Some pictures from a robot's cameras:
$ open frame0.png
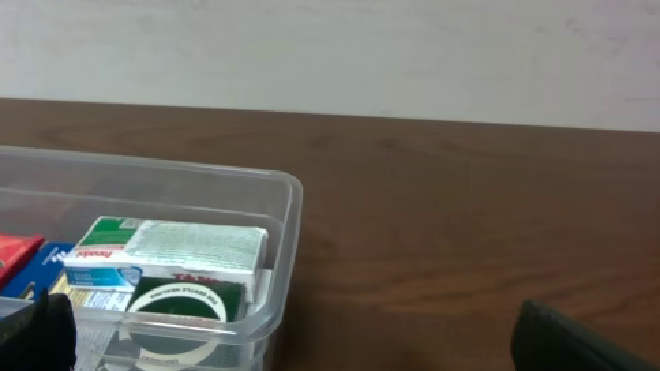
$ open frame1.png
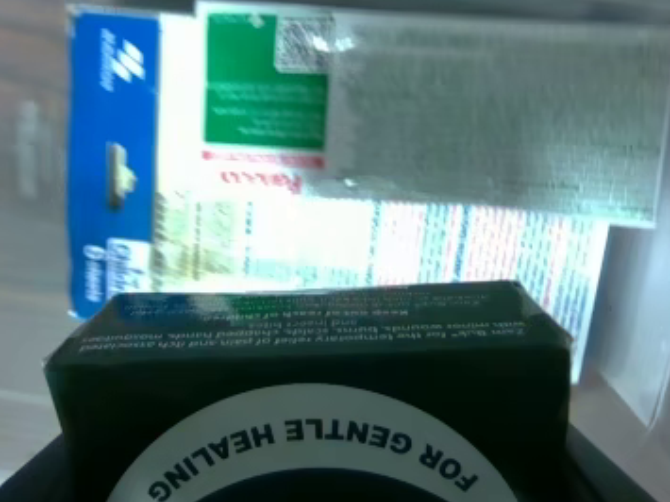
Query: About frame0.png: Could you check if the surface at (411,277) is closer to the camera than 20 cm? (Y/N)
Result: N
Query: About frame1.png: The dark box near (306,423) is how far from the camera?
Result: Estimated at 7.2 cm.
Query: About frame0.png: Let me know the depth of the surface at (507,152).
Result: Depth: 55.8 cm.
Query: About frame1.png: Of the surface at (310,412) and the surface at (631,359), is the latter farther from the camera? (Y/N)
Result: Y
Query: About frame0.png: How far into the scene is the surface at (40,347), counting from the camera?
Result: 7.9 cm from the camera.
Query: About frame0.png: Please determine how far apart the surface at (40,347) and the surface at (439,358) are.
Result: They're about 26.0 cm apart.
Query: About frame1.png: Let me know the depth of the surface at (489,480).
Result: It's roughly 7.4 cm from the lens.
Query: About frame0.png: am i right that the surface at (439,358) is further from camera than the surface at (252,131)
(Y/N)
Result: N
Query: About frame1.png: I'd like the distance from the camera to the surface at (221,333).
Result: 7.7 cm or so.
